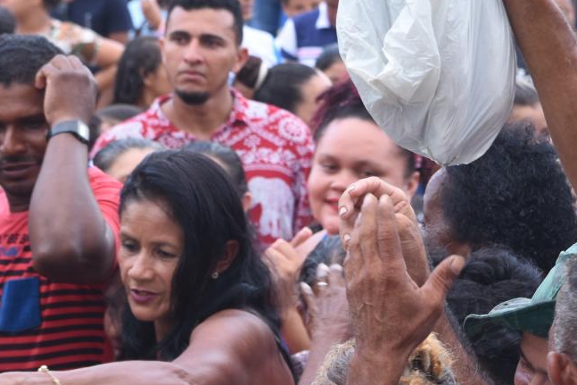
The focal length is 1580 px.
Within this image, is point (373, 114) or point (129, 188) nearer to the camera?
point (373, 114)

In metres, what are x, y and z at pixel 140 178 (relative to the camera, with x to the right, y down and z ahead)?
(-0.36, -0.04, 3.88)

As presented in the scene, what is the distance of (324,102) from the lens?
5629mm

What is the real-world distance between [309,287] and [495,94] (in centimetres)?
113

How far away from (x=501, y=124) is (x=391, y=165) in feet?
6.23

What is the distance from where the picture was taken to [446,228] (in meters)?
4.32

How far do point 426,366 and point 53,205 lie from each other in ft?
4.90

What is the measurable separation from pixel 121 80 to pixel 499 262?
427 centimetres

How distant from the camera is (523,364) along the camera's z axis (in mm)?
3427

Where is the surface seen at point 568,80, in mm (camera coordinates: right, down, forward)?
(528, -210, 2948)

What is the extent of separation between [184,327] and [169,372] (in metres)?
0.38

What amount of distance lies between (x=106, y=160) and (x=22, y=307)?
1.09m

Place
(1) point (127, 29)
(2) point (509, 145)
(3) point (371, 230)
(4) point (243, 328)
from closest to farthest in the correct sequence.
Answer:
(3) point (371, 230) → (4) point (243, 328) → (2) point (509, 145) → (1) point (127, 29)

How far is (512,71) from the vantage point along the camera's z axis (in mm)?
2991

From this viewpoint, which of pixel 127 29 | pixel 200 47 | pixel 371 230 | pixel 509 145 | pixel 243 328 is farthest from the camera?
pixel 127 29

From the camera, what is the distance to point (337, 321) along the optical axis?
3.47 m

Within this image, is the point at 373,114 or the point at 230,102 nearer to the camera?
the point at 373,114

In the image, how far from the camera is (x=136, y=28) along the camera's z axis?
36.2 feet

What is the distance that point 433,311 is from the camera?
2.87 metres

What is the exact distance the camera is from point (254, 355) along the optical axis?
364 centimetres

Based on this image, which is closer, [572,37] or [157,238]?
[572,37]

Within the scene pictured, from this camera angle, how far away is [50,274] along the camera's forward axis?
423 cm

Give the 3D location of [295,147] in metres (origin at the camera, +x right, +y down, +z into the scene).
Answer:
(0.03, -0.17, 6.02)
